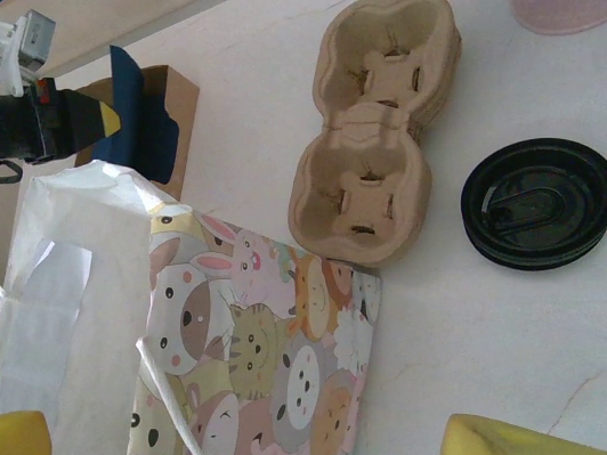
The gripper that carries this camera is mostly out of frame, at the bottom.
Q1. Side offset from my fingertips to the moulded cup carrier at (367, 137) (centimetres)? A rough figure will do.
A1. 10 centimetres to the right, roughly.

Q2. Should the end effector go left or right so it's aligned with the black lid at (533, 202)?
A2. Right, judging by the image.

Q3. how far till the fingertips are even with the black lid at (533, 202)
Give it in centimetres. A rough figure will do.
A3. 24 centimetres ahead.

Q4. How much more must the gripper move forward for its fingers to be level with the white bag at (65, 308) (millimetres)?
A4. Approx. 175 millimetres.

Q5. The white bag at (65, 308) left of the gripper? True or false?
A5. true

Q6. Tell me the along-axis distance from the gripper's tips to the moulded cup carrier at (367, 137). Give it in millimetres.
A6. 290 millimetres ahead.

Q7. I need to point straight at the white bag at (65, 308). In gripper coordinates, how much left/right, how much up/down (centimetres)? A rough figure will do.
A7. It's 11 centimetres to the left and 8 centimetres down.

